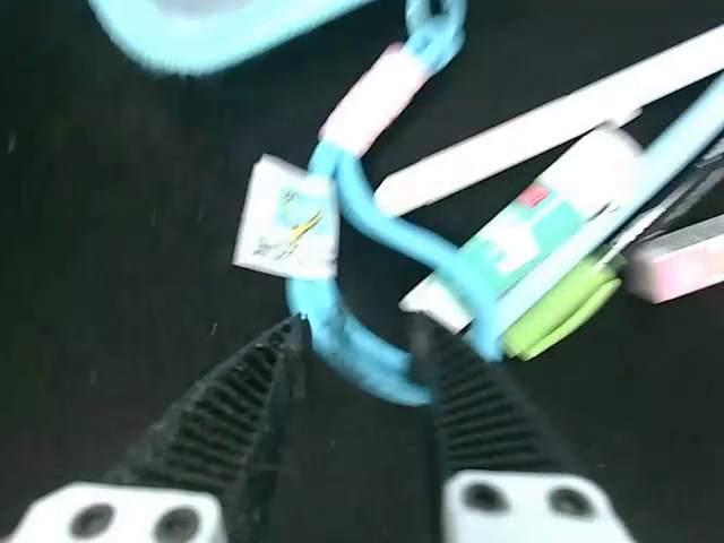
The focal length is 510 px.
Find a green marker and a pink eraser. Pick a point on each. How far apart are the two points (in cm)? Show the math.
Green marker: pixel (559, 311), depth ≈ 16.8 cm
Pink eraser: pixel (678, 259), depth ≈ 16.8 cm
Offset in the image plane ≈ 4.2 cm
Depth offset = 16.8 − 16.8 = 0.0 cm
Total distance = √(offset in the image plane² + depth offset²) = √(4.2² + 0.0²) = 4.2 cm
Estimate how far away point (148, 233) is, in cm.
16.2
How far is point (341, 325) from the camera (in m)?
0.148
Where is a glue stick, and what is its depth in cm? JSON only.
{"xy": [543, 220], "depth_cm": 16.0}
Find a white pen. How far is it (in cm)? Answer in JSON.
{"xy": [543, 120], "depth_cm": 16.2}
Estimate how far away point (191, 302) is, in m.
0.168
